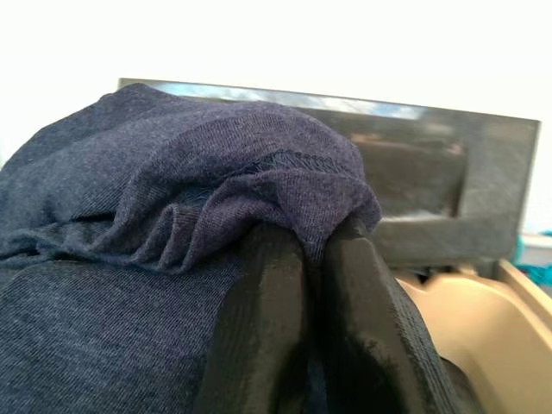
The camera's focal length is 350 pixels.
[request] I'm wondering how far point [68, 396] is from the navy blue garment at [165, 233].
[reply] 3.8 cm
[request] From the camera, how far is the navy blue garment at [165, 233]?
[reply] 8.5 cm
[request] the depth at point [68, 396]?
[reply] 7.2 cm
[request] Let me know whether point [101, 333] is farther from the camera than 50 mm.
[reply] Yes
